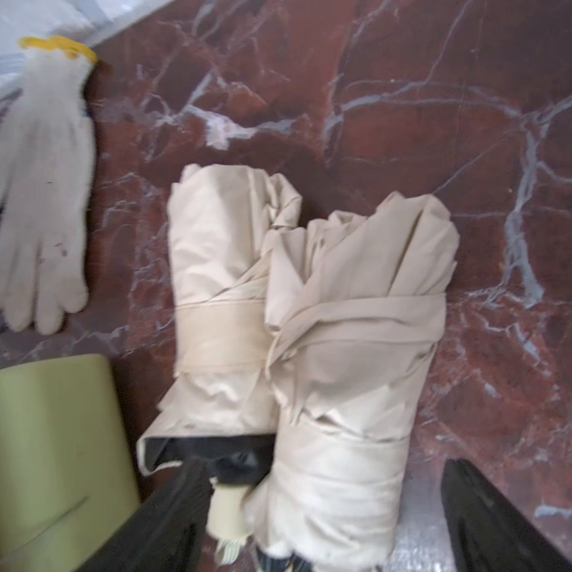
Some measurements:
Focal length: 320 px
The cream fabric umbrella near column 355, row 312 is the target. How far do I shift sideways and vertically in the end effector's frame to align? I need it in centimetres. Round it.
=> 1 centimetre to the right, 3 centimetres up
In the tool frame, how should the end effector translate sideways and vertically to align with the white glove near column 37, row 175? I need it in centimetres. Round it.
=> 24 centimetres to the left, 5 centimetres up
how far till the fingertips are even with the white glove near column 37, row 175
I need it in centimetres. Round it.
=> 21 centimetres
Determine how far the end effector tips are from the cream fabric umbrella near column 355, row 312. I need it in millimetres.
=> 48 millimetres
